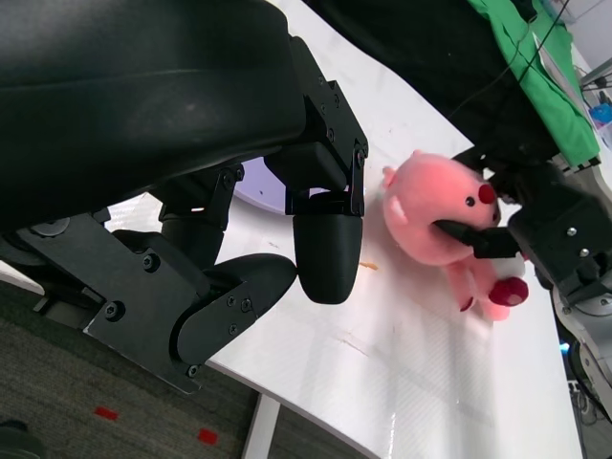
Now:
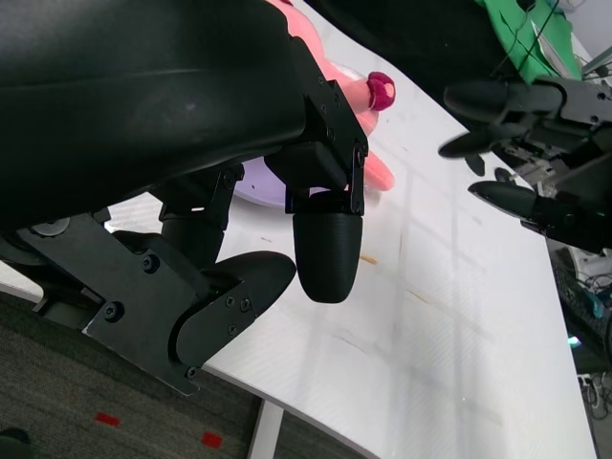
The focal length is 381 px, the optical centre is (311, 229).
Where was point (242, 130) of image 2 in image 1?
on the gripper
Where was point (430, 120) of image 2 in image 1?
[432, 129]
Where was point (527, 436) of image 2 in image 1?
[517, 439]
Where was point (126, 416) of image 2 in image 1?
[124, 411]
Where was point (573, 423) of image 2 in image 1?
[562, 427]
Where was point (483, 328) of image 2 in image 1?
[478, 334]
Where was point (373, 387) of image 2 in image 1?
[372, 388]
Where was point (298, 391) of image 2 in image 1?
[302, 390]
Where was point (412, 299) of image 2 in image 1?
[411, 304]
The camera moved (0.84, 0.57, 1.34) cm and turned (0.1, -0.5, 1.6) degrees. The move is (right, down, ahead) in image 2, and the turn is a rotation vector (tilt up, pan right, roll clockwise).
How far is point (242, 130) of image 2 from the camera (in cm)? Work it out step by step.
In image 1: it moves with the camera, so can't triangulate
Depth ~ 7.4 cm
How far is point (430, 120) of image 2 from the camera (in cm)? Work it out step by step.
In image 1: (432, 129)
Lens distortion: small
Without the rotation = (432, 129) rotated by (-0.1, 0.5, -1.6) degrees = (433, 126)
Disparity in y = 126 - 120 = 6 px, too small to triangulate
Depth ~ 60.7 cm
